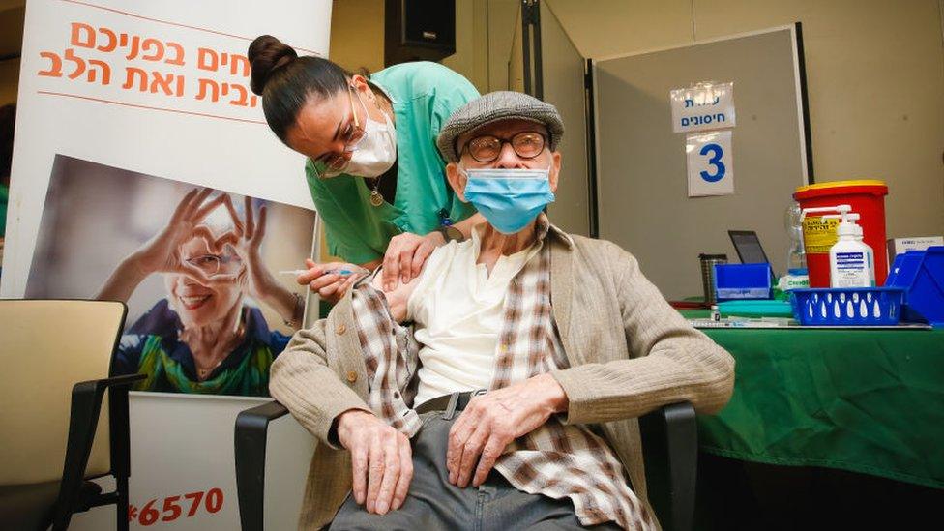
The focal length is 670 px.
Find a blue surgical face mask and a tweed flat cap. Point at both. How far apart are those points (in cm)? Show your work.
Blue surgical face mask: pixel (509, 195), depth ≈ 110.7 cm
Tweed flat cap: pixel (495, 113), depth ≈ 110.7 cm
Offset in the image plane ≈ 13.7 cm
Depth offset = 110.7 - 110.7 = 0.0 cm
Total distance = √(offset in the image plane² + depth offset²) = √(13.7² + 0.0²) = 13.7 cm
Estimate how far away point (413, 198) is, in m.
1.513
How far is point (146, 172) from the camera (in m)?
1.627
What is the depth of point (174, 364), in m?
1.644
